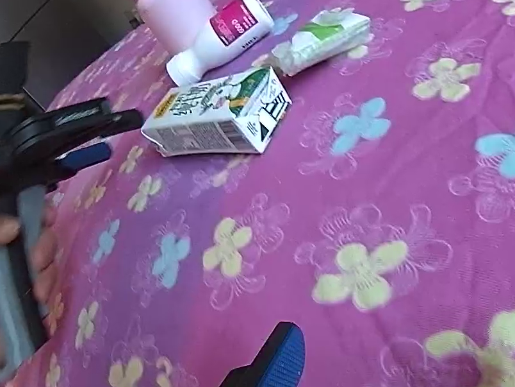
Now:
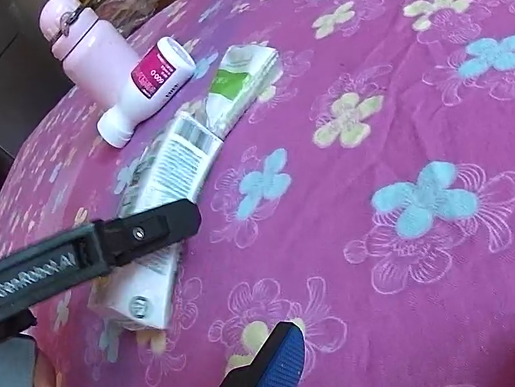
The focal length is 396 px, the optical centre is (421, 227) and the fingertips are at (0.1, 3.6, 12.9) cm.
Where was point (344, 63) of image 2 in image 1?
[438, 34]
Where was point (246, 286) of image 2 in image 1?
[342, 212]
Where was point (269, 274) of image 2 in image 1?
[369, 202]
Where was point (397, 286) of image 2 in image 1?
[501, 216]
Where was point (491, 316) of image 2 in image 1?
out of view
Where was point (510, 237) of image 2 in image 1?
out of view
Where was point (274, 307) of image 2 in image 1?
[374, 231]
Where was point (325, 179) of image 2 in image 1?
[427, 125]
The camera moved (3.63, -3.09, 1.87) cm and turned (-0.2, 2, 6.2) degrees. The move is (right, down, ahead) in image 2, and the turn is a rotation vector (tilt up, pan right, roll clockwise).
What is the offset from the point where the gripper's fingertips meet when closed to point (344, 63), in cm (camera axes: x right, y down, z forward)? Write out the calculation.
In image 1: (438, 34)
Lens distortion: too large to triangulate
Estimated depth ≈ 22.8 cm
Right of the camera ≈ -4.8 cm
Down from the camera ≈ -10.1 cm
Offset = (right, down, depth) - fingertips = (-4.8, -10.1, 22.8) - (0.1, 3.6, 12.9) = (-4.9, -13.7, 9.9) cm
Between the fingers? no
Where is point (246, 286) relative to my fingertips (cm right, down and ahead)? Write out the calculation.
In image 1: (342, 212)
Lens distortion: too large to triangulate
Estimated depth ≈ 17.1 cm
Right of the camera ≈ -8.2 cm
Down from the camera ≈ 2.8 cm
Offset = (right, down, depth) - fingertips = (-8.2, 2.8, 17.1) - (0.1, 3.6, 12.9) = (-8.3, -0.8, 4.2) cm
Between the fingers? no
